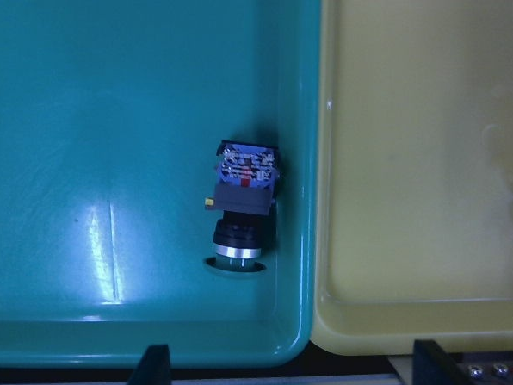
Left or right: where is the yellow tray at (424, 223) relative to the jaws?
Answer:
right
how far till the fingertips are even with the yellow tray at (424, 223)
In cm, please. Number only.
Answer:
11.0
